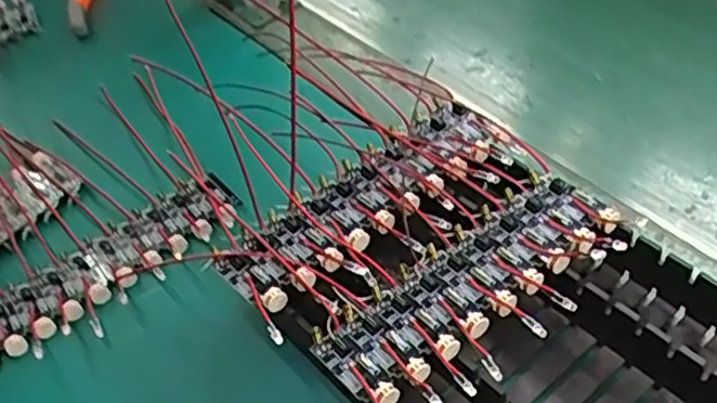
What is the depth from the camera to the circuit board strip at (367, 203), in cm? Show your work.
Edge pixels: (257, 160), (514, 160)
True span across the line of sight ≈ 11.9 cm
Span in pixels = 514 − 257 = 257 px
Focal length ≈ 730 px
Depth = focal length × true span / span in pixels = 730 × 11.9 / 257 = 33.8 cm
